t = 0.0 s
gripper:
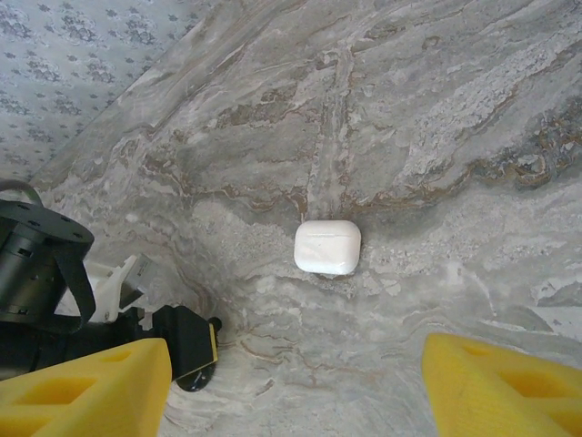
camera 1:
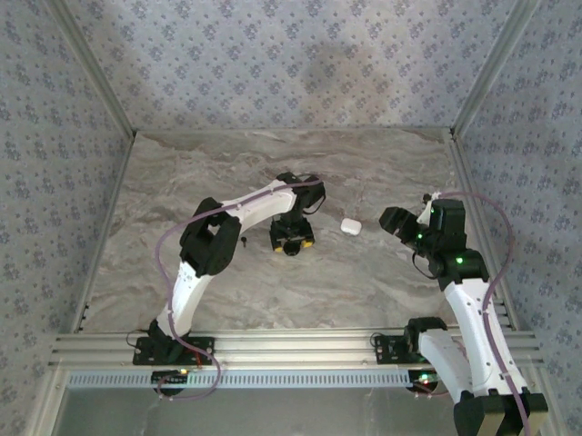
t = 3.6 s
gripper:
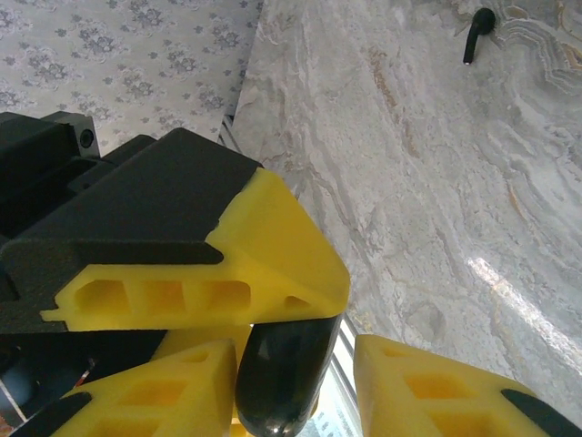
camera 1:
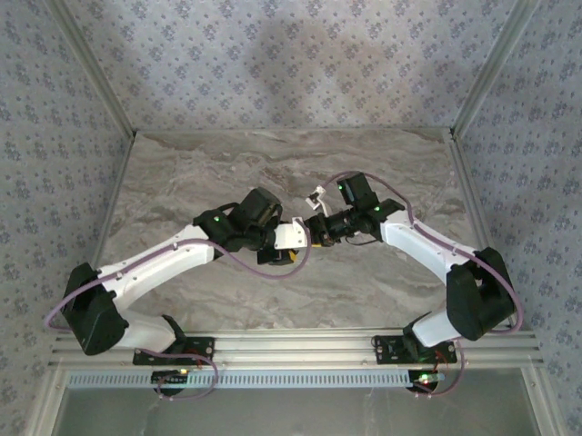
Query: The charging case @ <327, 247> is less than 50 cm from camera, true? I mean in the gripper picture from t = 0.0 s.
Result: Yes.
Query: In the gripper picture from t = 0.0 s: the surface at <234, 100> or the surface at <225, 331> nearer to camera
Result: The surface at <225, 331>.
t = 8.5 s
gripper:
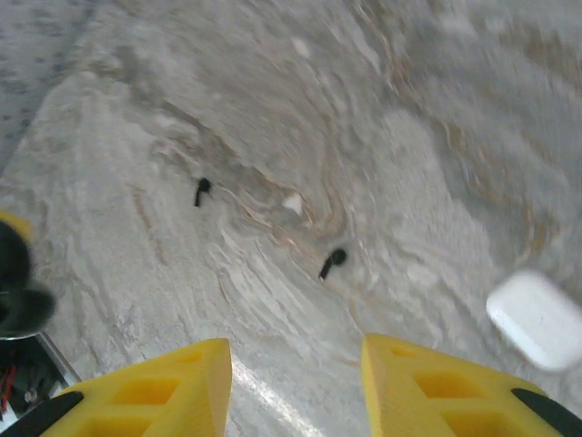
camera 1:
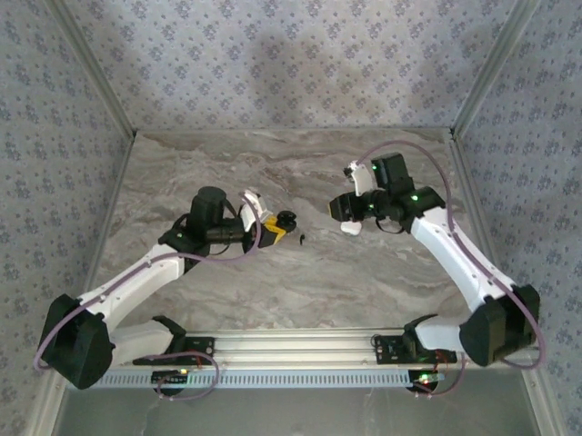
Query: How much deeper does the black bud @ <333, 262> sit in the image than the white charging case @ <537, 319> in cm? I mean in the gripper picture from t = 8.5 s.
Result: About 8.4 cm.
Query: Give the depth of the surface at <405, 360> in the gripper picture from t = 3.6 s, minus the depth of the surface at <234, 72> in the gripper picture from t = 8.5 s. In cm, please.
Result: -34.5 cm.
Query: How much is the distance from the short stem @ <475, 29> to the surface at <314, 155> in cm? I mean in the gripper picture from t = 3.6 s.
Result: About 21.0 cm.
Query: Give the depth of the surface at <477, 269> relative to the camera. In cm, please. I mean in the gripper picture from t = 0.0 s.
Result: About 24.3 cm.
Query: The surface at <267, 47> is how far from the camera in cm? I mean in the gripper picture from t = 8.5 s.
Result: About 40.7 cm.
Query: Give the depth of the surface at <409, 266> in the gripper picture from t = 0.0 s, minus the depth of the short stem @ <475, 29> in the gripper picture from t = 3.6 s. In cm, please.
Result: 4.3 cm.
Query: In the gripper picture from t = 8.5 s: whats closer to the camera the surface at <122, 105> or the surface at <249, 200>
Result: The surface at <249, 200>.
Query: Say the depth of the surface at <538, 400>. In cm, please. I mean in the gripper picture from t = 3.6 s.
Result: About 6.0 cm.
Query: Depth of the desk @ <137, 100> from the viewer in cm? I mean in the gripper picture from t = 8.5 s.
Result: About 48.4 cm.
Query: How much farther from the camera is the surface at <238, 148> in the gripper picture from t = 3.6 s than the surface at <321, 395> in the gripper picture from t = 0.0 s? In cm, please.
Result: 34.2 cm.
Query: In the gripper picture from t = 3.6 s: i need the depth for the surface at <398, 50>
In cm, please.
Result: About 29.8 cm.
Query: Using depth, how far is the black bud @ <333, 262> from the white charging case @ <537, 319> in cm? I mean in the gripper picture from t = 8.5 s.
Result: About 15.0 cm.
